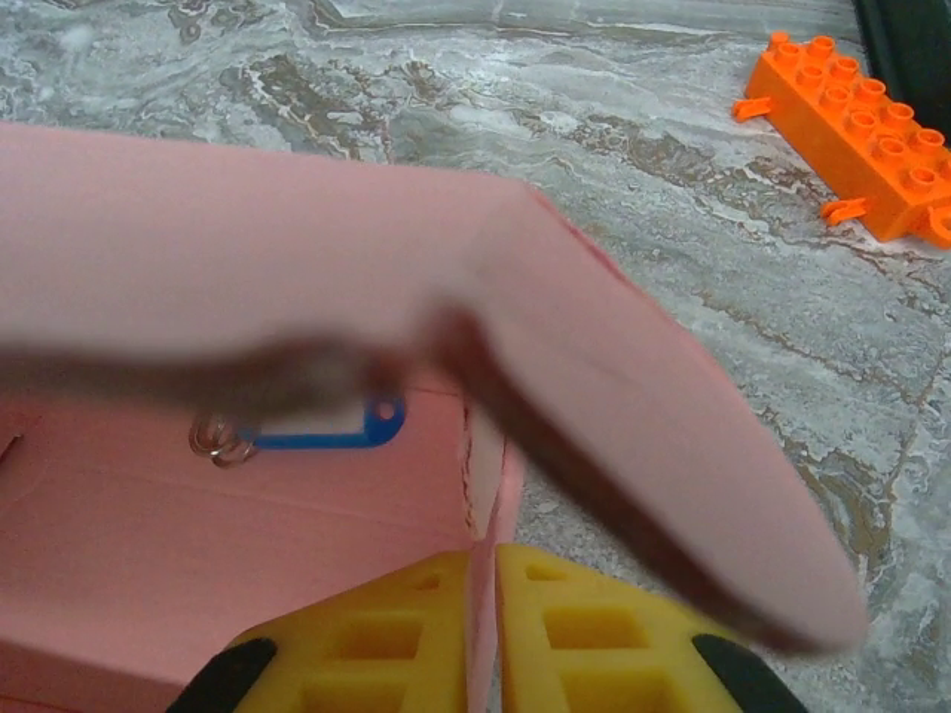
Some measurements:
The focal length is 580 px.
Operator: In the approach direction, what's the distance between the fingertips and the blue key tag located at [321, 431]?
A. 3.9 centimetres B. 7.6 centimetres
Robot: B
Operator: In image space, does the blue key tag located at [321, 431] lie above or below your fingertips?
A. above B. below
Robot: A
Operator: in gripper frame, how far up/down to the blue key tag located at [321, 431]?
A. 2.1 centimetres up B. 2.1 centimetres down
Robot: B
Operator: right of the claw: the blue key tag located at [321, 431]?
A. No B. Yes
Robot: A
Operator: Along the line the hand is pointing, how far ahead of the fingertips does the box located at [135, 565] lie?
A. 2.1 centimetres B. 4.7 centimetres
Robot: B
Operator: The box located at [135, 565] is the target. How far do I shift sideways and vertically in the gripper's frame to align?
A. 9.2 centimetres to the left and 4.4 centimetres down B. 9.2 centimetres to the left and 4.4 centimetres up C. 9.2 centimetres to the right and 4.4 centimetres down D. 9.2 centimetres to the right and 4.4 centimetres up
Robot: A
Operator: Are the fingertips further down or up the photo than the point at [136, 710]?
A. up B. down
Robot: A
